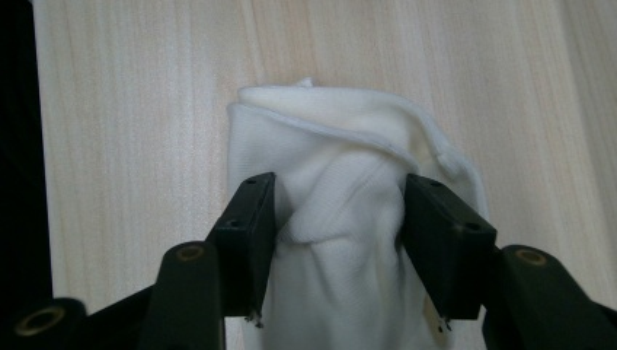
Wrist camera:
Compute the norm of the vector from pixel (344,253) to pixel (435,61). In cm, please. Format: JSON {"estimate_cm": 8.7}
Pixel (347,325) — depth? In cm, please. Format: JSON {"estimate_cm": 7.6}
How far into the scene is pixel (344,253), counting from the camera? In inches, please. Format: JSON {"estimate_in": 3.0}
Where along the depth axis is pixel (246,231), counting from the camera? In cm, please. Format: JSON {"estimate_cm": 6.3}
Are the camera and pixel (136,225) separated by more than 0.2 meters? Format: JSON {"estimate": false}
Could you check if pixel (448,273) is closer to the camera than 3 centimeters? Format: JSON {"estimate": false}
